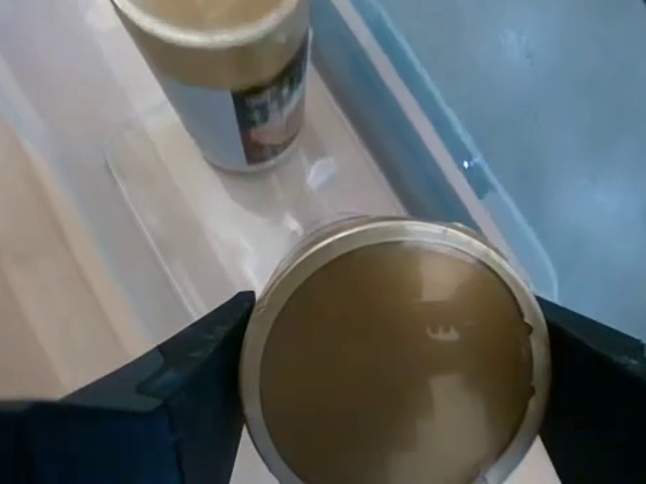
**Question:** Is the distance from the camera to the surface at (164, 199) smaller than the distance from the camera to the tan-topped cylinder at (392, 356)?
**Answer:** No.

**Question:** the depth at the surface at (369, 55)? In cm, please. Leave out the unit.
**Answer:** 24.3

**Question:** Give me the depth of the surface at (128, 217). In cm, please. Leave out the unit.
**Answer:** 23.4

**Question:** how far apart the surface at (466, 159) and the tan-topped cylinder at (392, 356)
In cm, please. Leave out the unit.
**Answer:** 18.6

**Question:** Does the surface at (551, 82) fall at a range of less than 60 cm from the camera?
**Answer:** Yes.

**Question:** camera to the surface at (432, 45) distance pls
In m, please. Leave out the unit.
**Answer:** 0.252

